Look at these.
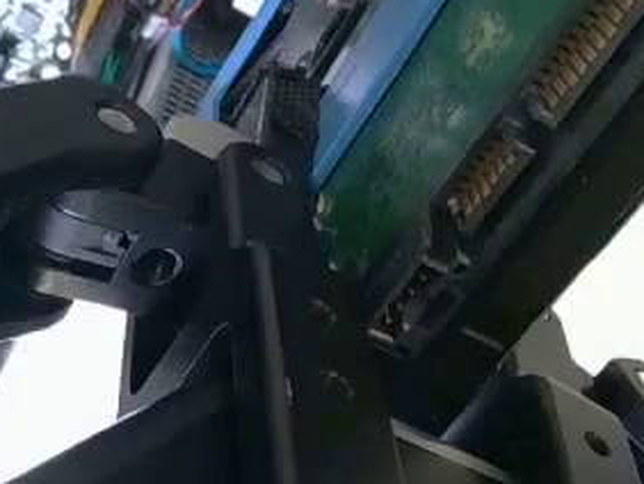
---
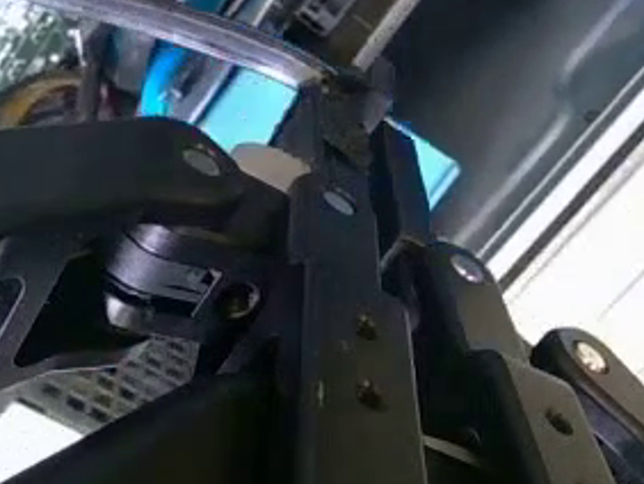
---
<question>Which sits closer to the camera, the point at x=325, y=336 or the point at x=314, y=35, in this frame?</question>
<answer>the point at x=325, y=336</answer>
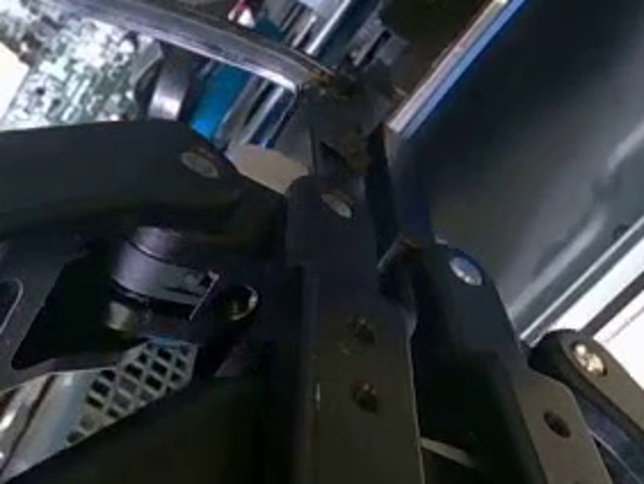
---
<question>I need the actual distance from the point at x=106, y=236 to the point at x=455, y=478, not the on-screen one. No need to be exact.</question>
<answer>2 in</answer>
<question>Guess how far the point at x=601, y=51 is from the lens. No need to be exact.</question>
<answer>9 in</answer>
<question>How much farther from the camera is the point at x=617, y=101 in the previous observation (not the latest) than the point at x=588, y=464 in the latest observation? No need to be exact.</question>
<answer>4 in</answer>
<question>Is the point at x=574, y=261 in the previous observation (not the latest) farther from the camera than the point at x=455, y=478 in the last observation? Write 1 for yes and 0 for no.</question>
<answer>1</answer>
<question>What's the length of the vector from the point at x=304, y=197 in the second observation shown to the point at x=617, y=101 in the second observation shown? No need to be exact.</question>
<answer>4 in</answer>
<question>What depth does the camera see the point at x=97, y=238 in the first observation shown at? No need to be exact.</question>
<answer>4 in</answer>
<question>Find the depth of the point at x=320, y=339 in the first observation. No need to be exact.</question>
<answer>3 in</answer>
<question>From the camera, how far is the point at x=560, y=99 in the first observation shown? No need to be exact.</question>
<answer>4 in</answer>
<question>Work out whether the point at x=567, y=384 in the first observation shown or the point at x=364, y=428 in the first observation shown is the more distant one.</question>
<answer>the point at x=567, y=384 in the first observation shown</answer>
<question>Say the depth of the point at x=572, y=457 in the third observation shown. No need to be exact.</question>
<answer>3 in</answer>
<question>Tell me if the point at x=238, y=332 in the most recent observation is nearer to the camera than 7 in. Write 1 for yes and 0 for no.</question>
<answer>1</answer>
